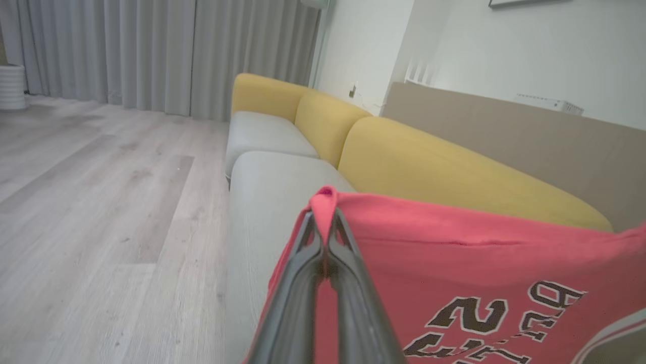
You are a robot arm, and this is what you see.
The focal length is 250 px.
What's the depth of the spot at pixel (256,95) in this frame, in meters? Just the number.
2.44
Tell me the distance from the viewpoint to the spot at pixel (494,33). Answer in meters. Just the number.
1.28
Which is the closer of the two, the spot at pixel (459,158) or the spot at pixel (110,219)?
spot at pixel (459,158)
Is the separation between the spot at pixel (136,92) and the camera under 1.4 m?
no
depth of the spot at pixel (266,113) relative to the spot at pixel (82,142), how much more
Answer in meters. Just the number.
0.76
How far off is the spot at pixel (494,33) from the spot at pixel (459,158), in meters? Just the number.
0.98
